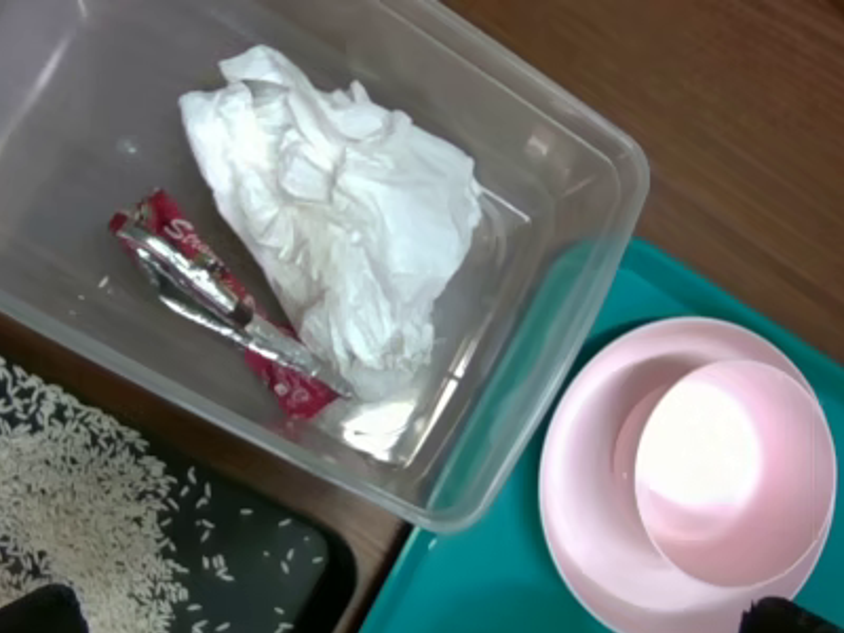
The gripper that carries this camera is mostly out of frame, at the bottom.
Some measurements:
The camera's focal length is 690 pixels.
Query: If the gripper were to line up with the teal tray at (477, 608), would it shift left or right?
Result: right
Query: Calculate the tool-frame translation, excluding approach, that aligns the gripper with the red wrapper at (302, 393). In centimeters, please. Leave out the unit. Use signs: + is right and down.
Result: -5.7, 8.3
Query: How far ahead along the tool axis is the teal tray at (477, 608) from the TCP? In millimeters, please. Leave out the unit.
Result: 213
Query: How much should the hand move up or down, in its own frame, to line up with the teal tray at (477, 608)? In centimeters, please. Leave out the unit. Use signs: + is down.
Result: 20.6
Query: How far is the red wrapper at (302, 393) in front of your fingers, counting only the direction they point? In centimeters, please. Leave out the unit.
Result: 23.3
